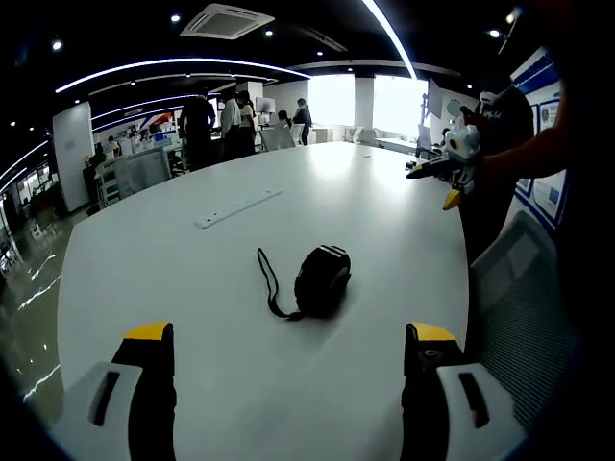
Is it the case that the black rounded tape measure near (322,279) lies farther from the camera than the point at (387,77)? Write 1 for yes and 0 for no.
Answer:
0
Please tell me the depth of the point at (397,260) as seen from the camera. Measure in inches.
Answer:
From where the picture was taken, the point at (397,260) is about 14 inches away.
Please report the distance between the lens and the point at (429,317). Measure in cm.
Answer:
From the viewpoint of this photo, the point at (429,317) is 24 centimetres away.
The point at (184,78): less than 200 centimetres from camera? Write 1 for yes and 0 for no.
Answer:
0
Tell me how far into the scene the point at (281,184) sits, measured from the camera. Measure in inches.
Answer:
The camera is separated from the point at (281,184) by 28 inches.
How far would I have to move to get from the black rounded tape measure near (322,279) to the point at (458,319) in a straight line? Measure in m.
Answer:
distance from the black rounded tape measure near (322,279) to the point at (458,319) is roughly 0.25 metres
